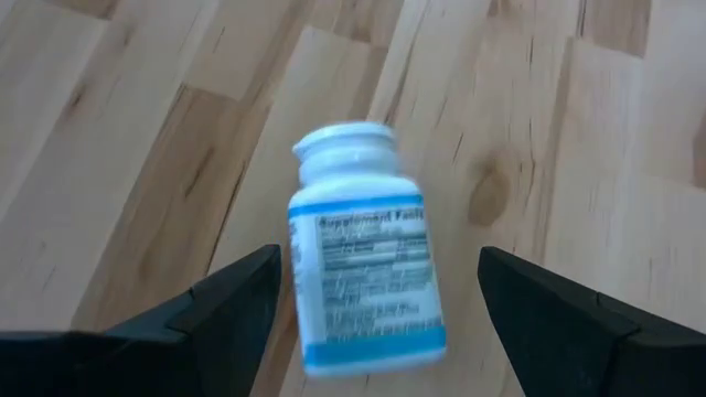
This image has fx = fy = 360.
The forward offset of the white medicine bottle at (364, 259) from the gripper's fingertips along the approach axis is 0.6 cm.
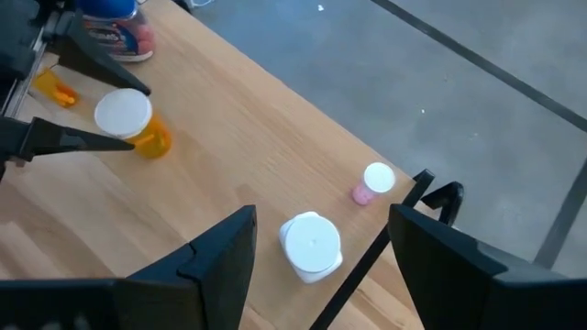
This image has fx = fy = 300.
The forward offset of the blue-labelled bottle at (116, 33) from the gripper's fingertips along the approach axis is 23.3 cm.
